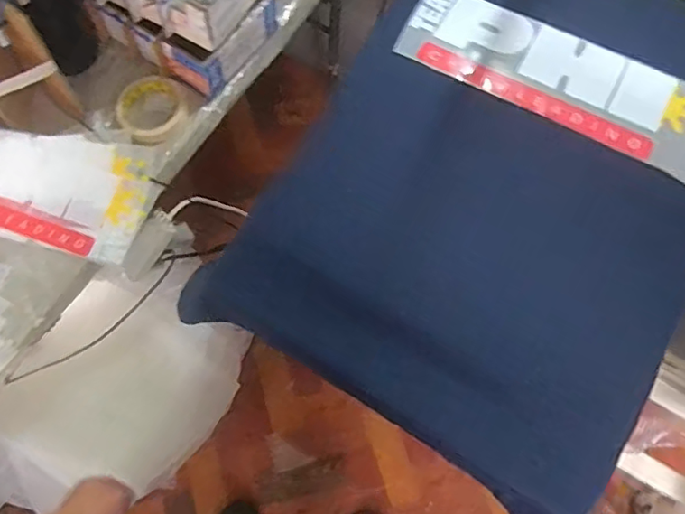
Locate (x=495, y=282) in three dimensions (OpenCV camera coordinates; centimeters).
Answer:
(16.8, 2.7, 65.3)

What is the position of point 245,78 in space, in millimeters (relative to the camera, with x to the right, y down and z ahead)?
(-147, -270, 827)

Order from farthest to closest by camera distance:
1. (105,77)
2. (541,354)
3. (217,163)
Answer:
1. (217,163)
2. (105,77)
3. (541,354)

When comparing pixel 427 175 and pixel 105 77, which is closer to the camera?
pixel 427 175

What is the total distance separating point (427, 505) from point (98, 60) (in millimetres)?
1195

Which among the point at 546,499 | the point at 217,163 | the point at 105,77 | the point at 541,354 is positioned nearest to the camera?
the point at 546,499

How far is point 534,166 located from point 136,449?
0.737 m

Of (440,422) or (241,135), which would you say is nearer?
(440,422)

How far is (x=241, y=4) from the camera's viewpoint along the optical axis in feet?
2.369

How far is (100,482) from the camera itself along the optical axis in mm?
673

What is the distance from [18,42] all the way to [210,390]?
0.612 meters

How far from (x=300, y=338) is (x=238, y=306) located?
0.080 m

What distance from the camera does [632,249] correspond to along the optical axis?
0.616 m

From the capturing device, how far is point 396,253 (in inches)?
26.07

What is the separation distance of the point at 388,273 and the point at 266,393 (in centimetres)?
89.1

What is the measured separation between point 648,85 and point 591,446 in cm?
40.4

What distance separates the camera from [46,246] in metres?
0.719

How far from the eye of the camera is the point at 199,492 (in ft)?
4.503

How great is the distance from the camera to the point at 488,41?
683mm

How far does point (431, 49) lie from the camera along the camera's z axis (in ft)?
2.212

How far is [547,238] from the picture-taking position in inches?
25.52

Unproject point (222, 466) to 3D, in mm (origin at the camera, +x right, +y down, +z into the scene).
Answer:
(-300, 514, 1392)

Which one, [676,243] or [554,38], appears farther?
[554,38]
